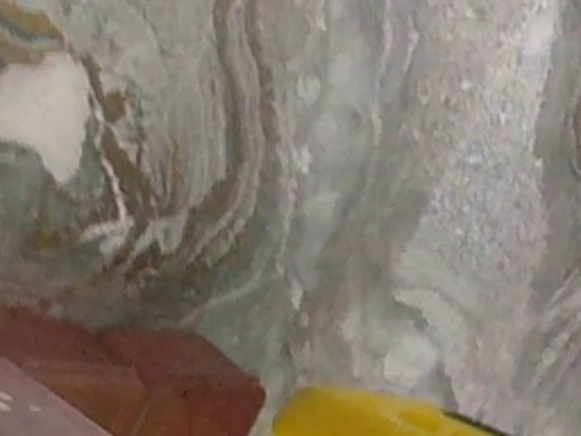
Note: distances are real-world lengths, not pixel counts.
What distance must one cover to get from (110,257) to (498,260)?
0.409 feet

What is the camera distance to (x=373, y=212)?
20.6 cm

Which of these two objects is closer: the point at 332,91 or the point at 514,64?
the point at 332,91

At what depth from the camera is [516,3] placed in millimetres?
206

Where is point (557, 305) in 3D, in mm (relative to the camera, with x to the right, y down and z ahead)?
(88, 29, 287)

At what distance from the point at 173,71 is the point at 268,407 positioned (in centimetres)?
9.1

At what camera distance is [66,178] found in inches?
6.03

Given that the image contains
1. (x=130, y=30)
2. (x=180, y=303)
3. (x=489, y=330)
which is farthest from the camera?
(x=489, y=330)

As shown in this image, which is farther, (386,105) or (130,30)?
(386,105)

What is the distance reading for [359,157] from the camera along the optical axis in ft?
0.642

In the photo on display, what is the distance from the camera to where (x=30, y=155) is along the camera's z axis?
0.147 m

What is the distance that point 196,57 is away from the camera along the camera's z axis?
15.8 cm

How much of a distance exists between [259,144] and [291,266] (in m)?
0.033

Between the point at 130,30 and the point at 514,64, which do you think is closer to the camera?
the point at 130,30

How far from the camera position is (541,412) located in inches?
12.36

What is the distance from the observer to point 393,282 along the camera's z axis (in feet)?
0.732

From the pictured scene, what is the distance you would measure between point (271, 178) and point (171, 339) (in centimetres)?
3.7

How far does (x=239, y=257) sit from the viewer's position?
0.186 m

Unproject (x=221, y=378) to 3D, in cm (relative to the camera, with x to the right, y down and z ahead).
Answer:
(-1.2, 2.9, 16.7)

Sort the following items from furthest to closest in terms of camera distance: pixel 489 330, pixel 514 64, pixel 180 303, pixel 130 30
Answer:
1. pixel 489 330
2. pixel 514 64
3. pixel 180 303
4. pixel 130 30

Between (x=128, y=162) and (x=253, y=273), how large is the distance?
43mm

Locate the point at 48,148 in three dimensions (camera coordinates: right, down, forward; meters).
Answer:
(-0.038, -0.011, 0.149)
